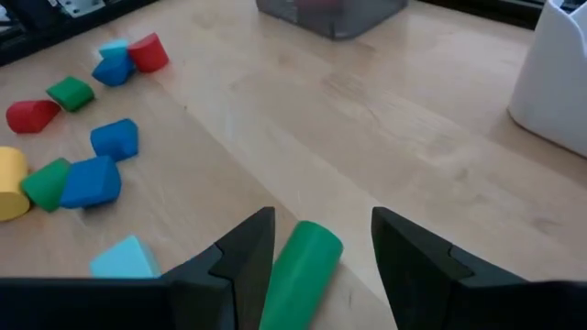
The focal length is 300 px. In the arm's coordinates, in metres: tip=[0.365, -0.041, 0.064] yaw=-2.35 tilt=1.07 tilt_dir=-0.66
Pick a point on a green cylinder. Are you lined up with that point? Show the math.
Green cylinder: pixel (304, 267)
Going straight down, the gripper lands at: (343, 283)
Error right in the picture ≈ -0.016 m
Error up in the picture ≈ -0.001 m
Picture right, in the arm's axes = (cos(yaw), sin(yaw)) = (cos(-2.35), sin(-2.35)) = (-0.703, -0.711)
Picture up, in the arm's axes = (-sin(yaw), cos(yaw)) = (0.711, -0.703)
Move = error right × picture right + error up × picture up = -0.016 × (-0.703, -0.711) + (-0.001) × (0.711, -0.703) = (0.011, 0.012) m
New position = tip + move = (0.365, -0.041) + (0.011, 0.012) = (0.376, -0.029) m
Length of the move = √(0.011² + 0.012²) = 0.016 m
Lined up (within 0.02 m)? 0.016 < 0.02, so yes
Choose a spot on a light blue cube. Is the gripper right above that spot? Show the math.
Light blue cube: pixel (127, 261)
Going straight down, the gripper lands at: (343, 283)
Error right in the picture ≈ -0.122 m
Error up in the picture ≈ 0.011 m
Picture right, in the arm's axes = (cos(yaw), sin(yaw)) = (cos(-2.35), sin(-2.35)) = (-0.703, -0.711)
Picture up, in the arm's axes = (-sin(yaw), cos(yaw)) = (0.711, -0.703)
Move = error right × picture right + error up × picture up = -0.122 × (-0.703, -0.711) + 0.011 × (0.711, -0.703) = (0.094, 0.079) m
New position = tip + move = (0.365, -0.041) + (0.094, 0.079) = (0.459, 0.038) m
Length of the move = √(0.094² + 0.079²) = 0.123 m
Lined up (within 0.02 m)? 0.123 ≥ 0.02, so no
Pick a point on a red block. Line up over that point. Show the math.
Red block: pixel (148, 54)
Going straight down, the gripper lands at: (343, 283)
Error right in the picture ≈ -0.189 m
Error up in the picture ≈ 0.250 m
Picture right, in the arm's axes = (cos(yaw), sin(yaw)) = (cos(-2.35), sin(-2.35)) = (-0.703, -0.711)
Picture up, in the arm's axes = (-sin(yaw), cos(yaw)) = (0.711, -0.703)
Move = error right × picture right + error up × picture up = -0.189 × (-0.703, -0.711) + 0.250 × (0.711, -0.703) = (0.311, -0.041) m
New position = tip + move = (0.365, -0.041) + (0.311, -0.041) = (0.676, -0.082) m
Length of the move = √(0.311² + (-0.041)²) = 0.314 m
Lined up already (within 0.02 m)? 0.314 ≥ 0.02, so no
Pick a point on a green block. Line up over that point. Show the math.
Green block: pixel (70, 92)
Going straight down, the gripper lands at: (343, 283)
Error right in the picture ≈ -0.255 m
Error up in the picture ≈ 0.194 m
Picture right, in the arm's axes = (cos(yaw), sin(yaw)) = (cos(-2.35), sin(-2.35)) = (-0.703, -0.711)
Picture up, in the arm's axes = (-sin(yaw), cos(yaw)) = (0.711, -0.703)
Move = error right × picture right + error up × picture up = -0.255 × (-0.703, -0.711) + 0.194 × (0.711, -0.703) = (0.317, 0.045) m
New position = tip + move = (0.365, -0.041) + (0.317, 0.045) = (0.682, 0.004) m
Length of the move = √(0.317² + 0.045²) = 0.320 m
Lined up already (within 0.02 m)? 0.320 ≥ 0.02, so no
